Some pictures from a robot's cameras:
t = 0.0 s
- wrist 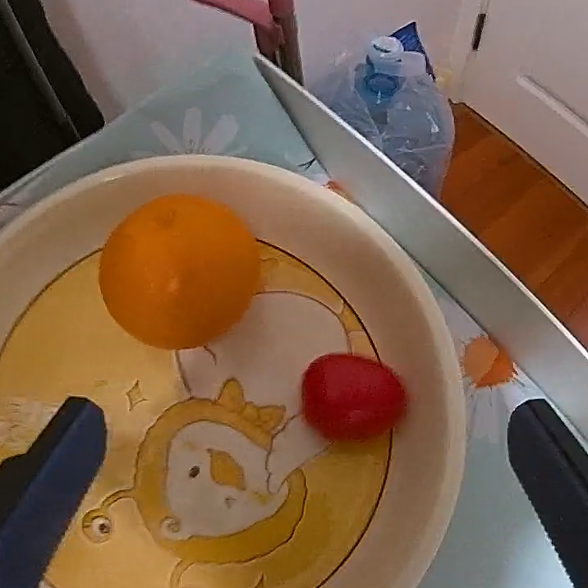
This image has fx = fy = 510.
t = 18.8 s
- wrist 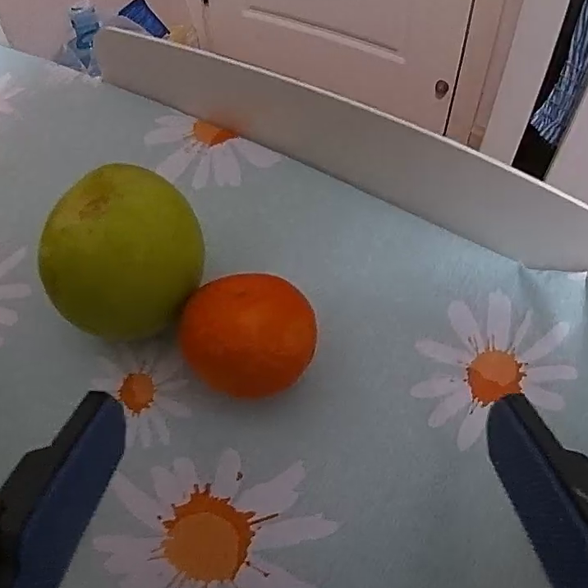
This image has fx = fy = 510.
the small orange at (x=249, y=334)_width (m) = 0.039
